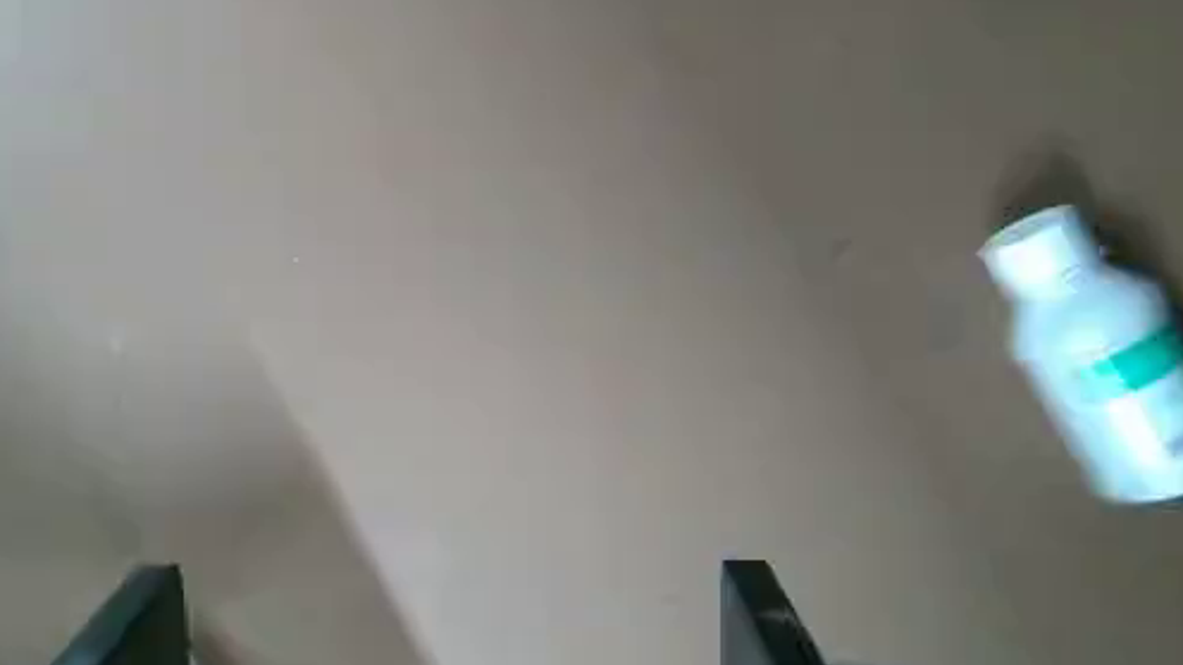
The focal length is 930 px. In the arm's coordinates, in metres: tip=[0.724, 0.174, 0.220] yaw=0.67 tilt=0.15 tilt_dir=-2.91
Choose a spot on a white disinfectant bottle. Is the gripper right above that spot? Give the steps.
White disinfectant bottle: at (1153, 430)
Going straight down, the gripper lands at: (563, 357)
Offset right in the image ≈ 0.200 m
Offset up in the image ≈ -0.015 m
Image right, in the arm's axes = (cos(yaw), sin(yaw)) = (cos(0.67), sin(0.67)) = (0.784, 0.621)
Image up, in the arm's axes = (-sin(yaw), cos(yaw)) = (-0.621, 0.784)
Move = offset right × image right + offset up × image up = 0.200 × (0.784, 0.621) + (-0.015) × (-0.621, 0.784) = (0.166, 0.112) m
Goal = tip + move = (0.724, 0.174) + (0.166, 0.112) = (0.890, 0.286) m
Length of the move = √(0.166² + 0.112²) = 0.200 m
Lined up (within 0.02 m)? 0.200 ≥ 0.02, so no
